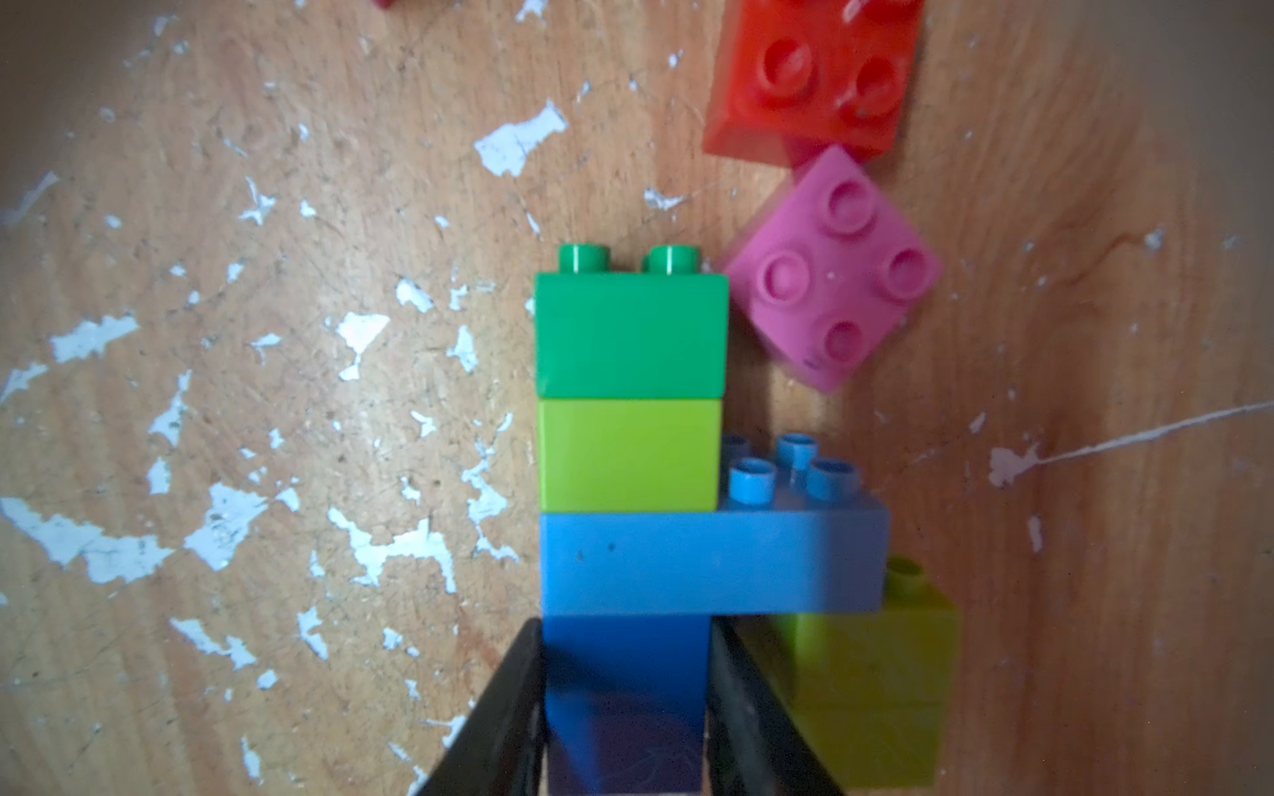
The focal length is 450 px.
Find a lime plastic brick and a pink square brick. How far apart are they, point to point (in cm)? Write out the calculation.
Lime plastic brick: pixel (626, 454), depth ≈ 7.7 cm
Pink square brick: pixel (829, 269), depth ≈ 8.6 cm
Offset in the image plane ≈ 5.0 cm
Depth offset = 8.6 − 7.7 = 0.9 cm
Distance = √(offset in the image plane² + depth offset²) = √(5.0² + 0.9²) = 5.1 cm
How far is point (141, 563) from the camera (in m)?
0.110
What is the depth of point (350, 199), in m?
0.098
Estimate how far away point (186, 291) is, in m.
0.100
